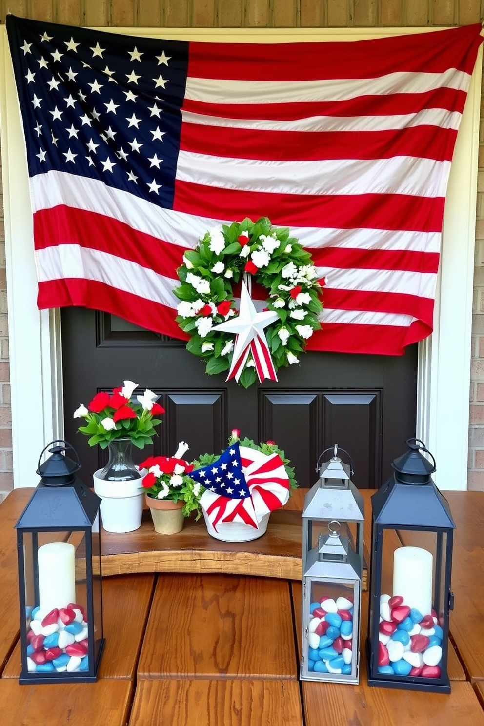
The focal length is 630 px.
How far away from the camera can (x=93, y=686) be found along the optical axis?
0.91m

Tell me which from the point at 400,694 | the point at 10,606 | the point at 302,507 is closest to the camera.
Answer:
the point at 400,694

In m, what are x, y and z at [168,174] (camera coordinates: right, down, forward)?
(-0.29, -0.74, 2.46)

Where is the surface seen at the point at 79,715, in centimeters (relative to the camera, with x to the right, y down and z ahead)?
(-22, 48, 85)

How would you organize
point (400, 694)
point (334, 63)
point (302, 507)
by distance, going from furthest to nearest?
point (334, 63) → point (302, 507) → point (400, 694)

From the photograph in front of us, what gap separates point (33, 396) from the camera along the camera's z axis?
258 cm

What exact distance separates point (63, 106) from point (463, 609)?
7.20 ft

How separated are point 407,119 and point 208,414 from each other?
1.43 meters

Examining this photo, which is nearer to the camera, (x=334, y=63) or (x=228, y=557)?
(x=228, y=557)

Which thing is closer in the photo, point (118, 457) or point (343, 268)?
point (118, 457)

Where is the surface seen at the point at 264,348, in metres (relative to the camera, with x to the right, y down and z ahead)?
(0.09, -0.06, 2.43)

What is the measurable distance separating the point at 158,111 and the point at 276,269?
0.78m

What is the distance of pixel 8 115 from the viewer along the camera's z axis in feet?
8.07

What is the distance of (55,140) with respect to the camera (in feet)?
7.86

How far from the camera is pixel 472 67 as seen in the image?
2.38m

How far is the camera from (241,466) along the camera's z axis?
121 centimetres

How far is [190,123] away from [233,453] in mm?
1673

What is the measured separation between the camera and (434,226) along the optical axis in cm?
244

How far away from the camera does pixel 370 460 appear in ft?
9.00

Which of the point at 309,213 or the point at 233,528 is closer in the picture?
the point at 233,528

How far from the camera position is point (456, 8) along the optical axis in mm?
2465

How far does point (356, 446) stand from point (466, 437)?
0.45m

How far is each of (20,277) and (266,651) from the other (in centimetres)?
196
